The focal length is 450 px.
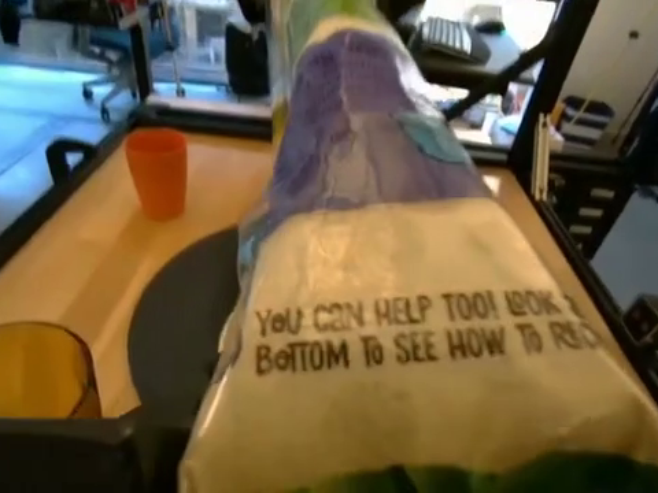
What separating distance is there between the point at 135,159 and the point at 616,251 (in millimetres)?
2330

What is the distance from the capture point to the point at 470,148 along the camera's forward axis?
0.875 meters

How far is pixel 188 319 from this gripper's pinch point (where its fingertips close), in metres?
0.390

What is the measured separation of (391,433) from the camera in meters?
0.057

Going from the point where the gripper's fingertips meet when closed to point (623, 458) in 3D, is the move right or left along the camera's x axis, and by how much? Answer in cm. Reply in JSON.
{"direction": "right", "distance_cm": 2.4}

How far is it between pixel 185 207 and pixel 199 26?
3.119m

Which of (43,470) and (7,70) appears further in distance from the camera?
(7,70)

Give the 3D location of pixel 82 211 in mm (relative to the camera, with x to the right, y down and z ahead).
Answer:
(-338, -48, 599)

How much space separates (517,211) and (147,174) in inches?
22.25

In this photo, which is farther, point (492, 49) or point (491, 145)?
point (492, 49)

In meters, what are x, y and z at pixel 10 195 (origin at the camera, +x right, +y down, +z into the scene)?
(-1.555, -0.251, 2.116)

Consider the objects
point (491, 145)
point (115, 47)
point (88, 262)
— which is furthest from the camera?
point (115, 47)

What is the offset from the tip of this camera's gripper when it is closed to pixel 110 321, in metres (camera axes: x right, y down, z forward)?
(-0.235, 0.057, 0.343)

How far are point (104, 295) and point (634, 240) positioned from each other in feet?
8.350

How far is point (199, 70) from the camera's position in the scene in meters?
3.412

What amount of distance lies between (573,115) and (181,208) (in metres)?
3.161

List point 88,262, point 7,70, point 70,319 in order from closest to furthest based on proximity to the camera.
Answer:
point 70,319, point 88,262, point 7,70

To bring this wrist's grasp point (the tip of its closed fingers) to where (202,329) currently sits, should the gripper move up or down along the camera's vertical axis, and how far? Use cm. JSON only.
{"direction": "down", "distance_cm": 6.5}

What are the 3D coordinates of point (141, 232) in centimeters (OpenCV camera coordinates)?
(-24.6, -1.9, 57.8)

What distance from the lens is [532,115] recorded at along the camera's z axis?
0.792m

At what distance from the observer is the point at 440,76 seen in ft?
3.779

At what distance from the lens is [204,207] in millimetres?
638

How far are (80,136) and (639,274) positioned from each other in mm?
3106

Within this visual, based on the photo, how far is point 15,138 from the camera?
2573mm

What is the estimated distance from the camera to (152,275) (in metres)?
0.514

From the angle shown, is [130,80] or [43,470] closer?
[43,470]

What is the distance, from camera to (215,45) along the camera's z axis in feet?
10.882
